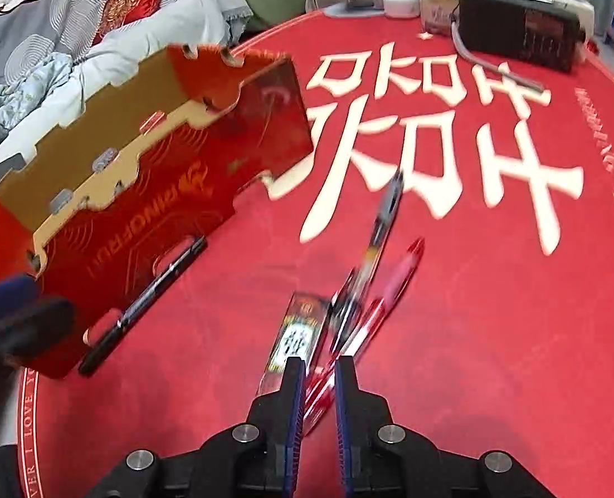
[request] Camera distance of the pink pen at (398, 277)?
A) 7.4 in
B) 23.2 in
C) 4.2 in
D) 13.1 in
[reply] A
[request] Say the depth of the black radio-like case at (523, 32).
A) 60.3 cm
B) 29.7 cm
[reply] B
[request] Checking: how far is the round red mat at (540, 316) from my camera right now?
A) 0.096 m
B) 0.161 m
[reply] B
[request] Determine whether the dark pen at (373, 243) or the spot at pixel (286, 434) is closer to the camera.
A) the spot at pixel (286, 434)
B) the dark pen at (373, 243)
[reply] A
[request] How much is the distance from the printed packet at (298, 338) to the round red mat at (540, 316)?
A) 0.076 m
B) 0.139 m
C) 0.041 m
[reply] B
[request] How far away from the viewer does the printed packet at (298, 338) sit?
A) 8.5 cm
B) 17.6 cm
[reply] B
